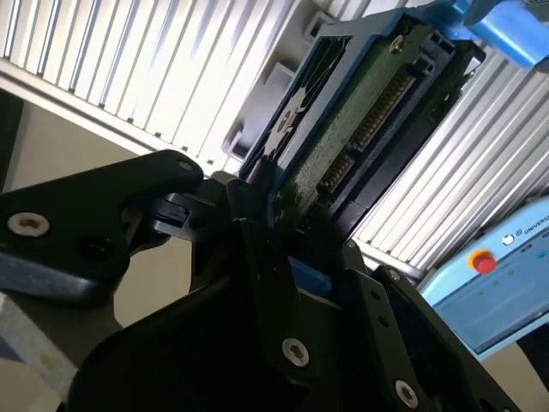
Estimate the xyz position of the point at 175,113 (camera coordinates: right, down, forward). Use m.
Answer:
(-0.133, -0.123, 0.463)

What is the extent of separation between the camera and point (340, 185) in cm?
11.3

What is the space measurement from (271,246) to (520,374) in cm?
213.4

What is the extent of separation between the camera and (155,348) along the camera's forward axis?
63mm

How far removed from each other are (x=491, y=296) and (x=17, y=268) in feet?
2.144

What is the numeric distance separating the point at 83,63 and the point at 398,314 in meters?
0.487

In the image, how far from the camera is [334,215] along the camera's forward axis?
0.115m

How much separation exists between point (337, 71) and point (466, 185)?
1.474 ft

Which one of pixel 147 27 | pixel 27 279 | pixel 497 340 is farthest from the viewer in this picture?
pixel 497 340

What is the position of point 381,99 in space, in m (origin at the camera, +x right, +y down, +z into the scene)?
(0.034, -0.032, 0.105)

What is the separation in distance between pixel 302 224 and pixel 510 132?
0.483 metres

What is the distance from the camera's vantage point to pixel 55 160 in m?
1.325

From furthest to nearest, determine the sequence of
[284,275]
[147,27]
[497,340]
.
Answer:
[497,340] > [147,27] > [284,275]

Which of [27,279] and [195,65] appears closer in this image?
[27,279]

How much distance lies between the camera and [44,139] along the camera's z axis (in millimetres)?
1289

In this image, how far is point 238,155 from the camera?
18.62 inches

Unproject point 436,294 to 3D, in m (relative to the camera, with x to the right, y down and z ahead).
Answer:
(0.259, 0.144, 0.536)

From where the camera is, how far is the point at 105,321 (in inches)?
2.60

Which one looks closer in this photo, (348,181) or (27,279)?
(27,279)

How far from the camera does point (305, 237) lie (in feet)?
0.386

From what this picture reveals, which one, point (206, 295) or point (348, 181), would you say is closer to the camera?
point (206, 295)

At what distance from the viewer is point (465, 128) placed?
462 millimetres

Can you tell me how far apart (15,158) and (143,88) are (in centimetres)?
121.9
